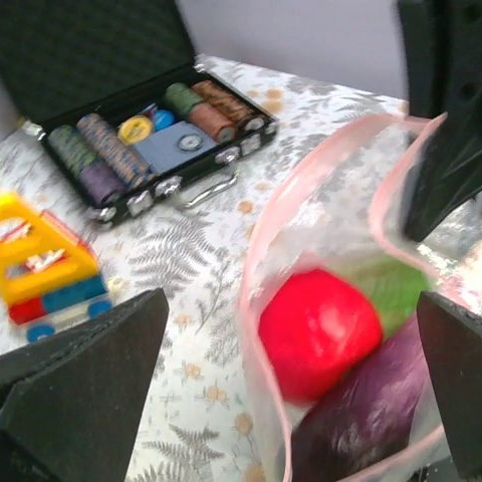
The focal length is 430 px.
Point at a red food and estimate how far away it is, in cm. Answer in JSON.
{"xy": [320, 328], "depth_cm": 20.9}
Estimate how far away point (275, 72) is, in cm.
80.5
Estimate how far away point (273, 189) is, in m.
0.614
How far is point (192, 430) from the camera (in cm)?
41.1
